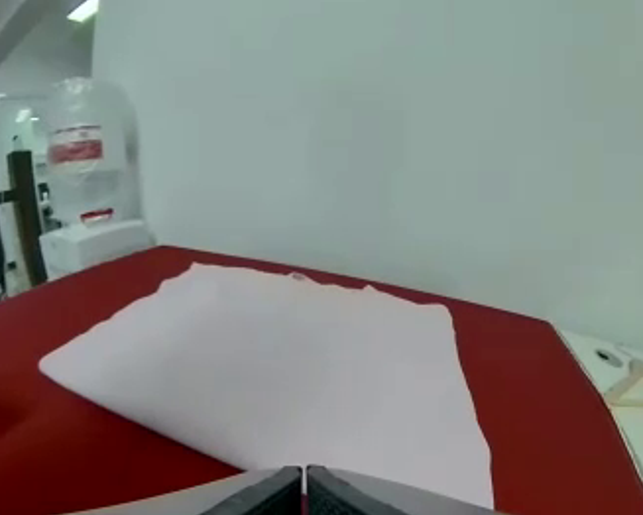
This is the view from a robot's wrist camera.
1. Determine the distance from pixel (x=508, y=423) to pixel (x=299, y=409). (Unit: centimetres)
24.5 centimetres
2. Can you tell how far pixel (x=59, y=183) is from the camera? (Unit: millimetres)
729 millimetres
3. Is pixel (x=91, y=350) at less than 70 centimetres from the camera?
Yes
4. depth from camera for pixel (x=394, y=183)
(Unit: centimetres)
68.5 centimetres
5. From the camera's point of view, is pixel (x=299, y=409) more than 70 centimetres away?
No
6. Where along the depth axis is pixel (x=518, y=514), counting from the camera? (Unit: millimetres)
169 millimetres
